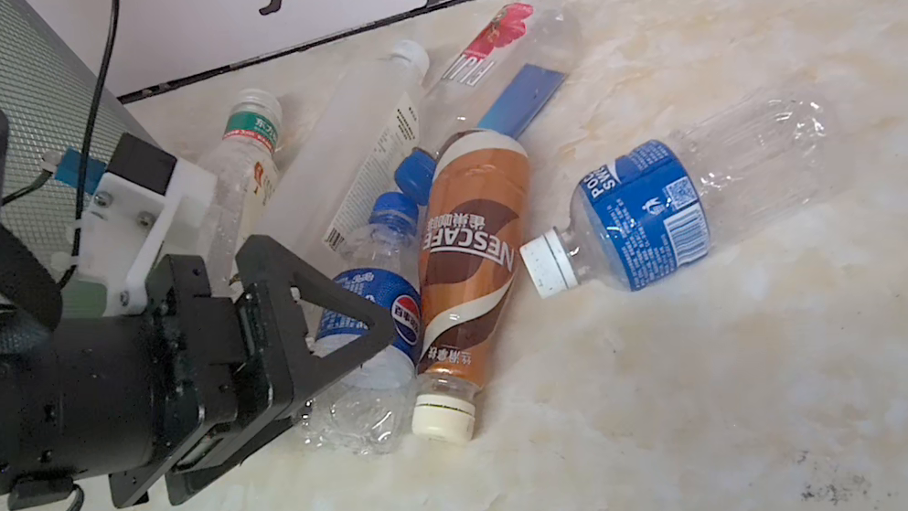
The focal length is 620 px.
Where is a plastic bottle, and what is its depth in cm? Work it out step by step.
Pixel: (707, 185)
Edges: (652, 141), (709, 252)
Apparent size = √((709 − 652)² + (252 − 141)²) = 125 px
True size ≈ 5.8 cm
Depth = focal length × true size / apparent size = 620 × 5.8 / 125 = 28.8 cm
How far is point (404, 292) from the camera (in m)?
0.34
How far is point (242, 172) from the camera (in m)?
0.45
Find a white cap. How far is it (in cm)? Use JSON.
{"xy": [548, 264], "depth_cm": 31.7}
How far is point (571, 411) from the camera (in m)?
0.32
